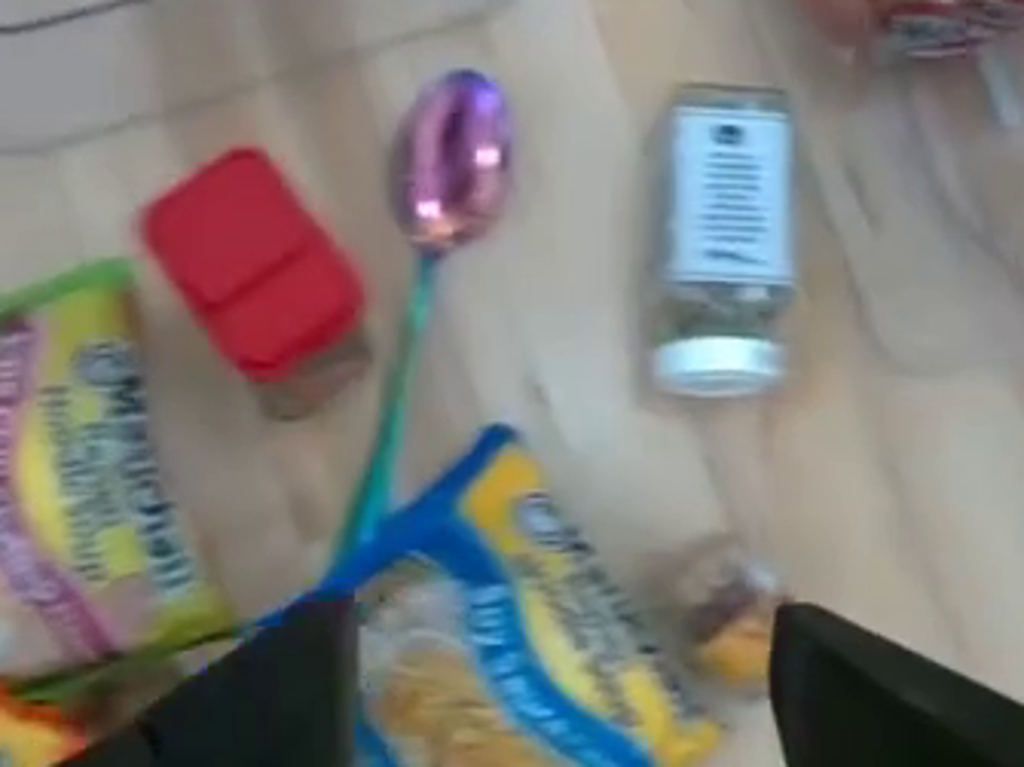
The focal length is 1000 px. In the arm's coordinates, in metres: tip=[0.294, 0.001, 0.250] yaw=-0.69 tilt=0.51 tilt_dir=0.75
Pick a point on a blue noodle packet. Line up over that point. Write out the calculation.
Blue noodle packet: pixel (508, 695)
Spot straight below the gripper: (463, 625)
Offset right in the image ~ 0.016 m
Offset up in the image ~ -0.022 m
Image right, in the arm's axes = (cos(yaw), sin(yaw)) = (cos(-0.69), sin(-0.69)) = (0.771, -0.637)
Image up, in the arm's axes = (-sin(yaw), cos(yaw)) = (0.637, 0.771)
Move = offset right * image right + offset up * image up = 0.016 * (0.771, -0.637) + (-0.022) * (0.637, 0.771) = (-0.002, -0.027) m
Target = tip + move = (0.294, 0.001) + (-0.002, -0.027) = (0.292, -0.026) m
Length of the move = sqrt((-0.002)**2 + (-0.027)**2) = 0.027 m
Lined up to begin with (within 0.02 m)? 0.027 >= 0.02, so no
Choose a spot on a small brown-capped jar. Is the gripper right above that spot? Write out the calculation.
Small brown-capped jar: pixel (729, 618)
Spot straight below the gripper: (463, 625)
Offset right in the image ~ 0.093 m
Offset up in the image ~ 0.003 m
Image right, in the arm's axes = (cos(yaw), sin(yaw)) = (cos(-0.69), sin(-0.69)) = (0.771, -0.637)
Image up, in the arm's axes = (-sin(yaw), cos(yaw)) = (0.637, 0.771)
Move = offset right * image right + offset up * image up = 0.093 * (0.771, -0.637) + 0.003 * (0.637, 0.771) = (0.074, -0.057) m
Target = tip + move = (0.294, 0.001) + (0.074, -0.057) = (0.368, -0.056) m
Length of the move = sqrt(0.074**2 + (-0.057)**2) = 0.093 m
Lined up (within 0.02 m)? 0.093 >= 0.02, so no
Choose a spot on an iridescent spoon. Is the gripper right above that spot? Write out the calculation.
Iridescent spoon: pixel (423, 236)
Spot straight below the gripper: (463, 625)
Offset right in the image ~ -0.015 m
Offset up in the image ~ 0.145 m
Image right, in the arm's axes = (cos(yaw), sin(yaw)) = (cos(-0.69), sin(-0.69)) = (0.771, -0.637)
Image up, in the arm's axes = (-sin(yaw), cos(yaw)) = (0.637, 0.771)
Move = offset right * image right + offset up * image up = -0.015 * (0.771, -0.637) + 0.145 * (0.637, 0.771) = (0.081, 0.121) m
Target = tip + move = (0.294, 0.001) + (0.081, 0.121) = (0.375, 0.122) m
Length of the move = sqrt(0.081**2 + 0.121**2) = 0.146 m
Lined up (within 0.02 m)? 0.146 >= 0.02, so no
